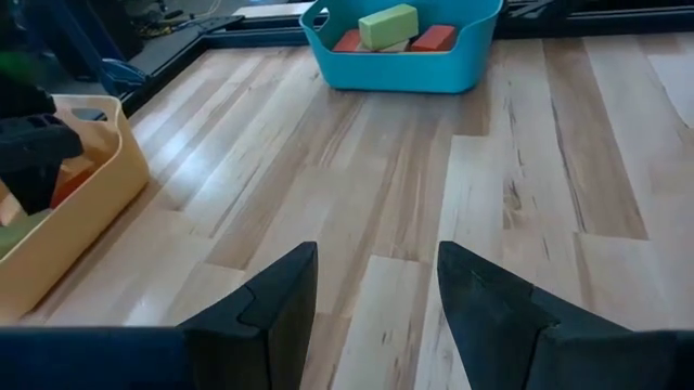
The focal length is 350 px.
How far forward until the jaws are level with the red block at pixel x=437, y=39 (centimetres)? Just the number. 33.4
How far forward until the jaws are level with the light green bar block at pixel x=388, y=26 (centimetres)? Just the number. 33.3
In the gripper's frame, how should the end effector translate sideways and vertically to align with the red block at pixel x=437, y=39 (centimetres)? 8.8 right, 8.9 up
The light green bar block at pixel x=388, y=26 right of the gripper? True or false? True
